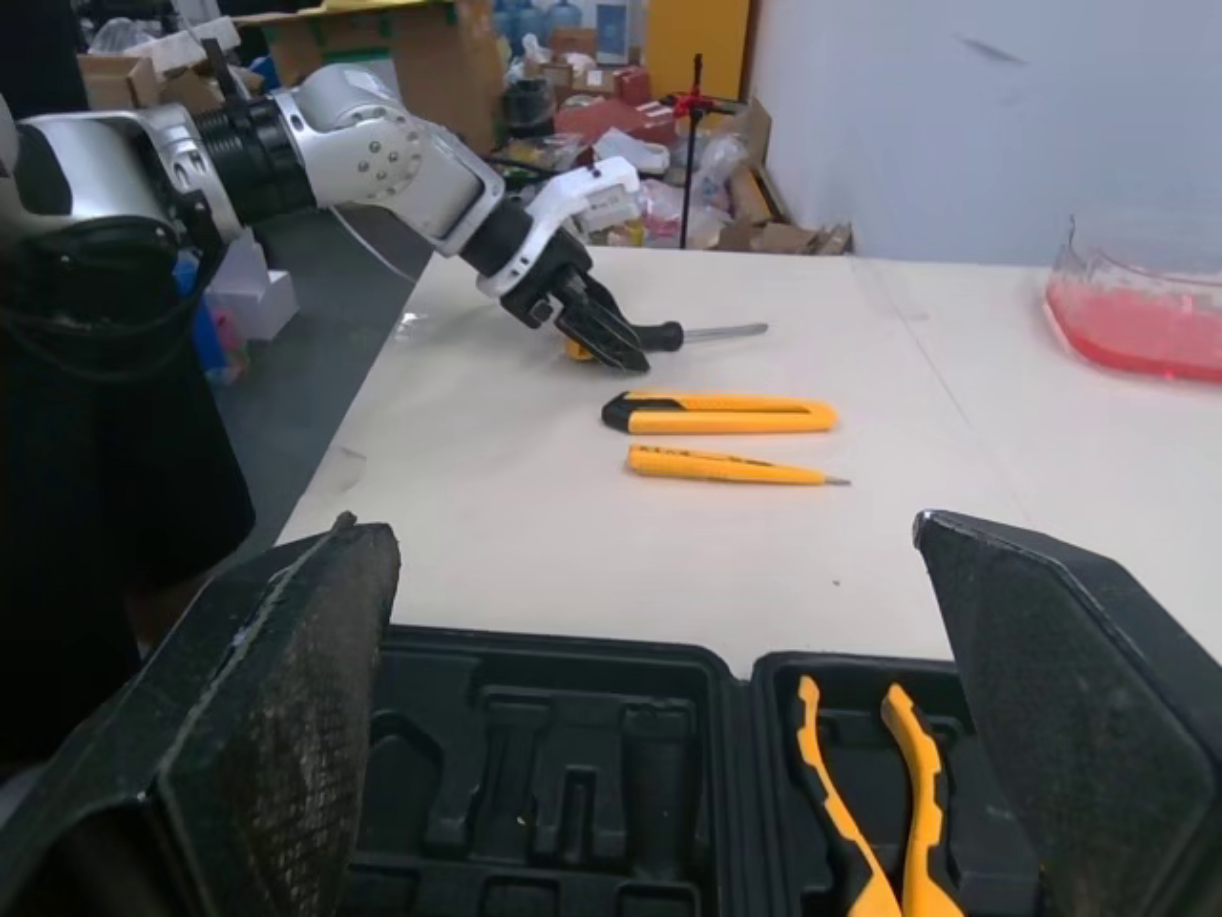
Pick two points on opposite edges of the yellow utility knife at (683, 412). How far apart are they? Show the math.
Real size ≈ 14.1 cm
Edges: (602, 412), (835, 412)
Size in the image = 835 - 602 = 233 px
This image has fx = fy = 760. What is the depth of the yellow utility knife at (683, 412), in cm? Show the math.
Depth = focal length * real size / size in the image = 760 * 14.1 / 233 = 46.0 cm
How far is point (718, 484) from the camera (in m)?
0.409
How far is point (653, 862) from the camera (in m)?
0.234
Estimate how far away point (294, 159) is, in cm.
37.5
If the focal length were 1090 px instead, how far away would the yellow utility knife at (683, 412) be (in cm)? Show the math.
Depth = focal length * real size / size in the image = 1090 * 14.1 / 233 = 66.0 cm
